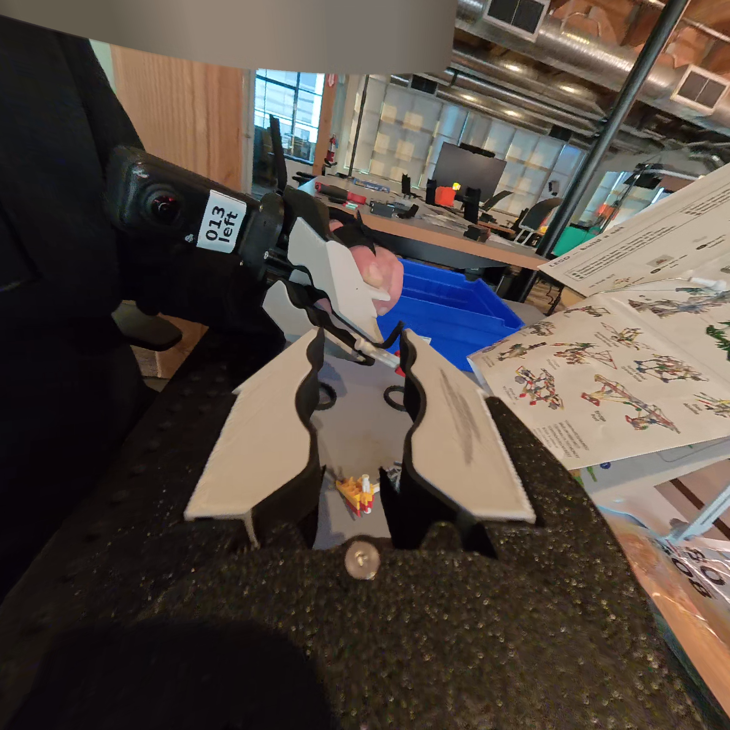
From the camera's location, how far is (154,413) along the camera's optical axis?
263 millimetres

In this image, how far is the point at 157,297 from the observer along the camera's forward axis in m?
0.362

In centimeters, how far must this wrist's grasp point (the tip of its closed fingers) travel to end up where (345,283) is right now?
2.9

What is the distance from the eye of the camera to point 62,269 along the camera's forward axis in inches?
8.06

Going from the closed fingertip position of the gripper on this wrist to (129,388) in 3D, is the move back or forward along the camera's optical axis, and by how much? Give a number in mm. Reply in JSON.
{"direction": "forward", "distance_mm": 119}

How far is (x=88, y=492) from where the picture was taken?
0.654 feet

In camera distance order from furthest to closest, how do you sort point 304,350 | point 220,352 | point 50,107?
point 220,352
point 50,107
point 304,350

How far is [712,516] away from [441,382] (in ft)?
1.130

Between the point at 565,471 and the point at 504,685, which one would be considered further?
the point at 565,471

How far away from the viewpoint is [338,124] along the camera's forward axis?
4.965 meters

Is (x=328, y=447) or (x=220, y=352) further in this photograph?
(x=220, y=352)

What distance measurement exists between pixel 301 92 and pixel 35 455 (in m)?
6.537

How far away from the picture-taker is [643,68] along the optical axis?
2.760 feet

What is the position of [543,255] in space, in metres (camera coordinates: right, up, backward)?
(0.635, 0.390, -1.089)

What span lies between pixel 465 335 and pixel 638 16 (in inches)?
218.15

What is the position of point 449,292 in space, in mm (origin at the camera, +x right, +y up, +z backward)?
(172, 149, -625)

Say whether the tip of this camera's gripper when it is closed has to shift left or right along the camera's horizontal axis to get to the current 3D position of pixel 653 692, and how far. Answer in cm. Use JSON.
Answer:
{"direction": "right", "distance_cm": 3.9}

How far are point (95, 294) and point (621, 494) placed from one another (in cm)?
41.4

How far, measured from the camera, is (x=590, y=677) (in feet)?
0.131

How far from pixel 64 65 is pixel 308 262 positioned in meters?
0.213

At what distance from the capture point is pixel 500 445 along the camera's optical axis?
7.8 cm

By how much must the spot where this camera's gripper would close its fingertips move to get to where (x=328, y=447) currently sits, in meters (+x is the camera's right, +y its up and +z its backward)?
(-0.036, -0.097, -0.150)

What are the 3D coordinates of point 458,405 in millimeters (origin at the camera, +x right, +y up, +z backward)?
(28, -12, -90)

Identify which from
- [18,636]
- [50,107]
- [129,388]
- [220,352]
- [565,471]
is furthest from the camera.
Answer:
[220,352]

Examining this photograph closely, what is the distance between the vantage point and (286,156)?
483.2 cm

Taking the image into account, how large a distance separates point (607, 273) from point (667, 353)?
0.558ft

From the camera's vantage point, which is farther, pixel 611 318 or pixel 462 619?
pixel 611 318
